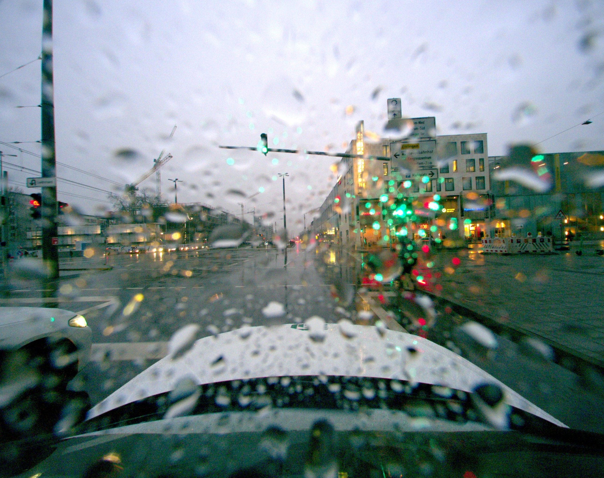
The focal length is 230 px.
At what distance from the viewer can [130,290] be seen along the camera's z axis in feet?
23.9

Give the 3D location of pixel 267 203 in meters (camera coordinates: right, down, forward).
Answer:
(-6.67, -5.80, 38.69)

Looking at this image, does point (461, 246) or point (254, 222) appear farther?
point (254, 222)

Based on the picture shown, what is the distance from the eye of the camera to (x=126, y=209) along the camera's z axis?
73245mm

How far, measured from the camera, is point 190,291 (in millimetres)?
7042

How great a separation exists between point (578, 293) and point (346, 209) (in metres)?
47.8

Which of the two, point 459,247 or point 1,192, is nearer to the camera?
point 1,192

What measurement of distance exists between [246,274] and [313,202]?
47701 mm

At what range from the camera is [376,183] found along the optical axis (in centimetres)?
1049

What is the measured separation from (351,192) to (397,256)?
43.6 m

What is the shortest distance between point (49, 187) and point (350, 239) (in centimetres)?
4581

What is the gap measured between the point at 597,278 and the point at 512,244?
9.68 meters

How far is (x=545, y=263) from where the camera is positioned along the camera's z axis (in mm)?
14046

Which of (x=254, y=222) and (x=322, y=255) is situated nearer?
(x=254, y=222)

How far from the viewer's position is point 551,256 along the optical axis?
45.8 ft

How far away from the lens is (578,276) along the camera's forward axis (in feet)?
22.4

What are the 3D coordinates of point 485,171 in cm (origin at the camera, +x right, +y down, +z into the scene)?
(719, -261, 905)

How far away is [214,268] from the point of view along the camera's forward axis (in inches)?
490

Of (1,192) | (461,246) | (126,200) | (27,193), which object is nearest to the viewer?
(1,192)

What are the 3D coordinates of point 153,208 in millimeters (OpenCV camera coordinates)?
(-53487, -10174, 79373)

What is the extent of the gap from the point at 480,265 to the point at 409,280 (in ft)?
23.7

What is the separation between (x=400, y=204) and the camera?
47692 millimetres

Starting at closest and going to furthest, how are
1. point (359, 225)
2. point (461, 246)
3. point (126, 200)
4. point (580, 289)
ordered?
point (580, 289), point (461, 246), point (359, 225), point (126, 200)
